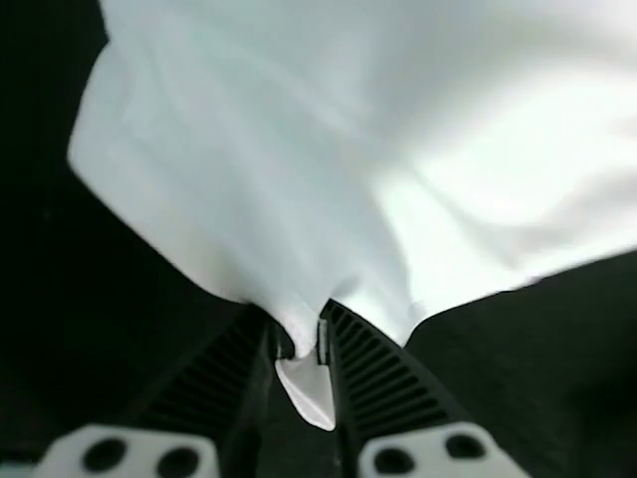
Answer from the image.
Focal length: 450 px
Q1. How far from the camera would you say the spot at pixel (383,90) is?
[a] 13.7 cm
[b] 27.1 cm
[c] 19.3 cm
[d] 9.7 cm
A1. a

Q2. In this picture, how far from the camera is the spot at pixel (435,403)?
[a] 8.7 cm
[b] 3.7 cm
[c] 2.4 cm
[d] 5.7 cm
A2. a

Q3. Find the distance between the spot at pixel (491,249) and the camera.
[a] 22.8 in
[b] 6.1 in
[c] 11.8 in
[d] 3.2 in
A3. b

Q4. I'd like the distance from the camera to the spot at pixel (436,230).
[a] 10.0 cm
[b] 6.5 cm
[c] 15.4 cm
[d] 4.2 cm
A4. c

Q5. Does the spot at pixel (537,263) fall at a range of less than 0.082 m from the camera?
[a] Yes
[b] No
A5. b

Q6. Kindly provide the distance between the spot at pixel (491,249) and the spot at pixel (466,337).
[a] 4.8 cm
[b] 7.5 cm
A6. a

